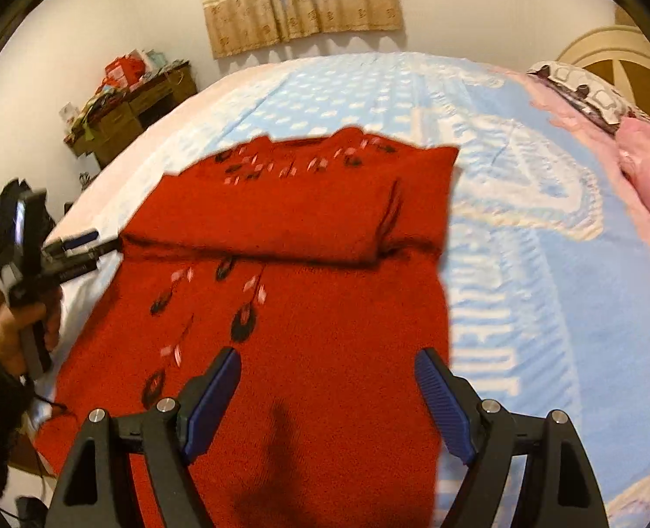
depth of the sweater seen at (324, 206)
Report lengths in metres. Return JSON. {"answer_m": 0.240}
From this vantage point, how far off is the spot at (361, 469), in metres? Return JSON. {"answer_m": 0.105}
Quick one: depth of the spot at (289, 374), in metres? Return JSON. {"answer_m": 0.151}
